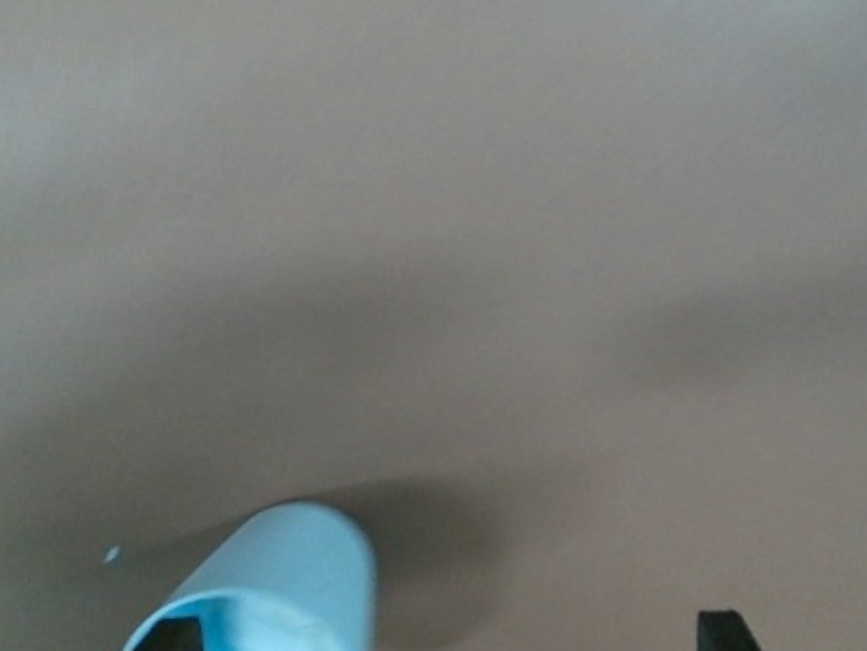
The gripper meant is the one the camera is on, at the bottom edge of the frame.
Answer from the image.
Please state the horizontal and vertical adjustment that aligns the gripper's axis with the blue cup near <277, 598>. Left by 0.056 m, down by 0.030 m.
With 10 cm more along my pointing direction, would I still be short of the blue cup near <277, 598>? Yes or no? No.
